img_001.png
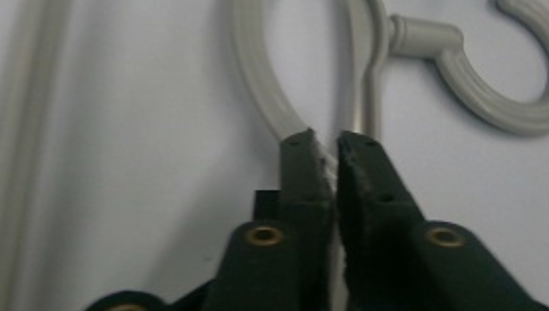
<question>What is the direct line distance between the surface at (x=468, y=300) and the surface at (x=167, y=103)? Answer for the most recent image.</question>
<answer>0.103 m</answer>
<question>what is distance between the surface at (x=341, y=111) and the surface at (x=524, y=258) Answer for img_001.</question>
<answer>0.074 m</answer>
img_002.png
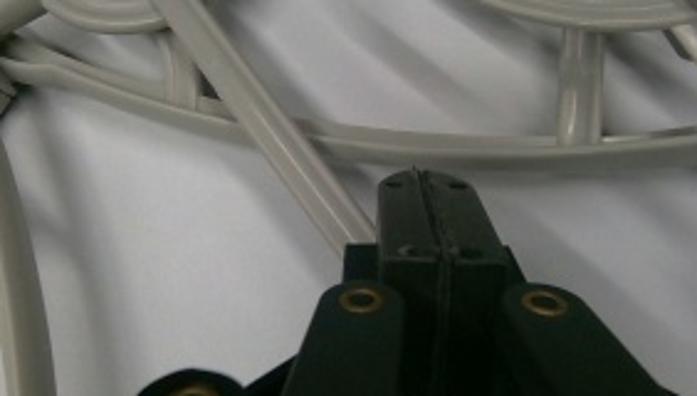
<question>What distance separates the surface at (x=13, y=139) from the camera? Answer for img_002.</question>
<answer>0.156 m</answer>
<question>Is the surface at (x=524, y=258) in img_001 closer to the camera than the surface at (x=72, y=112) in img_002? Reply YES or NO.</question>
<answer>YES</answer>
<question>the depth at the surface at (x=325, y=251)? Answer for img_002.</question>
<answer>0.137 m</answer>
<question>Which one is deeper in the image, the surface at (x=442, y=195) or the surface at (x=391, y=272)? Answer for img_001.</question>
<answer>the surface at (x=442, y=195)</answer>
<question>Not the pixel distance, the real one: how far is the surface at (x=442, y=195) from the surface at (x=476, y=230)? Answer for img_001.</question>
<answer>0.015 m</answer>
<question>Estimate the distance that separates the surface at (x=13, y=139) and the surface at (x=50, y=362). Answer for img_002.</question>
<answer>0.071 m</answer>
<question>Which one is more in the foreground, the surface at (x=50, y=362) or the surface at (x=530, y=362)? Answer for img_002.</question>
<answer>the surface at (x=530, y=362)</answer>
